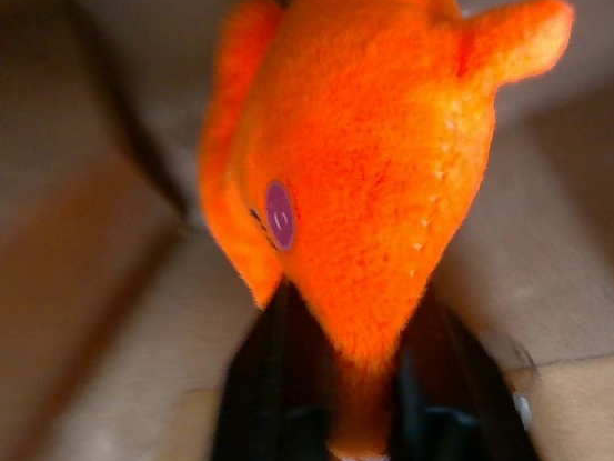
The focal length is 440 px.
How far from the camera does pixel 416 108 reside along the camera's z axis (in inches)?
2.57

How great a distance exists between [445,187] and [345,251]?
1.8 cm

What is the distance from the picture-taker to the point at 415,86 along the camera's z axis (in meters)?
0.067

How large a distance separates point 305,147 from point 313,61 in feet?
0.057

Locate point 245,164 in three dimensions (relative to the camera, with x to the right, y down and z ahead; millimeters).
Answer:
(-13, -14, 92)

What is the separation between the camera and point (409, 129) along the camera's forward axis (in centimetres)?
6.5

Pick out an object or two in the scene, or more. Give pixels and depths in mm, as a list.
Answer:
- orange fish (353,182): 66 mm

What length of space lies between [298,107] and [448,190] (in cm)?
3.0

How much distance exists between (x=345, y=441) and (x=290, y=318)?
0.070ft

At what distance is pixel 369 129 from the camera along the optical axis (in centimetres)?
6.7

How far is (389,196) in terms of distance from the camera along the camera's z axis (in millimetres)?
64

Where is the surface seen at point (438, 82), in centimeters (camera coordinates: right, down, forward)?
(2.0, -2.3, 6.6)

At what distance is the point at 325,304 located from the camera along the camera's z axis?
0.068 metres

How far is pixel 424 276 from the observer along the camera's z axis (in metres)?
0.066

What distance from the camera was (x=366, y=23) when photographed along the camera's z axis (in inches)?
2.93
